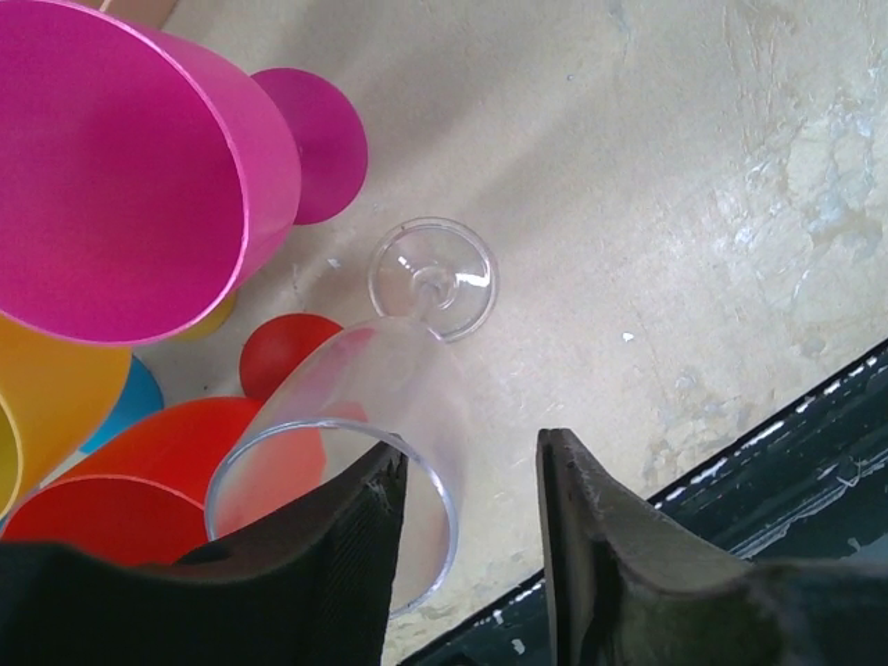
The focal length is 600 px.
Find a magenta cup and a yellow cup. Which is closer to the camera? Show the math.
Magenta cup: pixel (113, 174), depth ≈ 20.0 cm
Yellow cup: pixel (20, 389), depth ≈ 16.7 cm
Compare the depths: 16.7 < 20.0
Closer: yellow cup
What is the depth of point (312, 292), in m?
0.323
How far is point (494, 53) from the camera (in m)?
0.285
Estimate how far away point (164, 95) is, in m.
0.198
